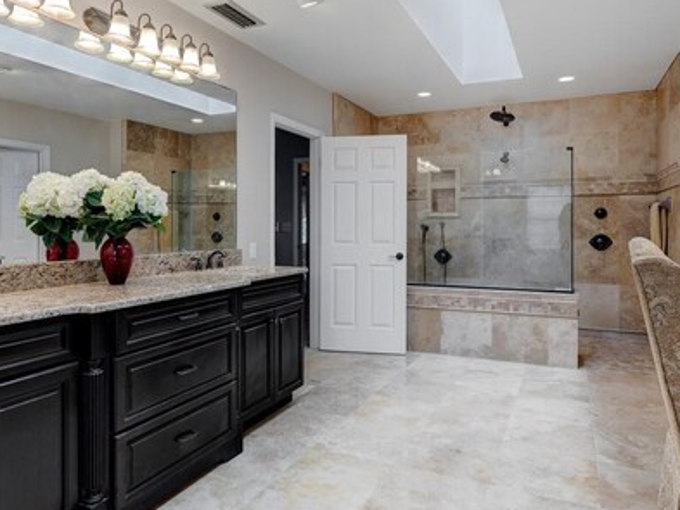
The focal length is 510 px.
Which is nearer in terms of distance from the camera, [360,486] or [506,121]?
[360,486]

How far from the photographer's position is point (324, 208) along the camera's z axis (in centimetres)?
491

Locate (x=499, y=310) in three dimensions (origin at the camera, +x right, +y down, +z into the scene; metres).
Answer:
(1.40, 0.47, 4.57)

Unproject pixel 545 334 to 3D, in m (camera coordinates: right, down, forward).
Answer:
(1.74, 0.66, 4.40)

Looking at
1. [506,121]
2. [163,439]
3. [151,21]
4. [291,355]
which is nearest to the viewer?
[163,439]

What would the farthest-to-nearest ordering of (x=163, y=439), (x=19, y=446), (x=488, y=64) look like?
(x=488, y=64), (x=163, y=439), (x=19, y=446)

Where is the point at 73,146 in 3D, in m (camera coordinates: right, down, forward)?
(-1.34, -0.56, 2.56)

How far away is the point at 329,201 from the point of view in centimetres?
489

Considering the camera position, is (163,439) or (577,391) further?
(577,391)

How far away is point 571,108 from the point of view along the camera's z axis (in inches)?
221

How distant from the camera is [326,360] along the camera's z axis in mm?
4579

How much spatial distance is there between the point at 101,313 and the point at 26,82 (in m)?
1.25

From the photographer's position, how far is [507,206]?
17.7ft

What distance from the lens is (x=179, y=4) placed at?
304 cm

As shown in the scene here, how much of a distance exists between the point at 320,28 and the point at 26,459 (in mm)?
2951

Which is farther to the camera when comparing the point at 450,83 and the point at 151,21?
the point at 450,83

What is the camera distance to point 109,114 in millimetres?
2763

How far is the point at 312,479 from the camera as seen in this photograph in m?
2.46

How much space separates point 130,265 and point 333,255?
2.57 metres

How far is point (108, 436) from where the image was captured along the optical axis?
1.96 m

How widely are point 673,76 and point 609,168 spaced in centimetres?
133

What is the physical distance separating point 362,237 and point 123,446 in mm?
3123

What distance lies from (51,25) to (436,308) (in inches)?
145
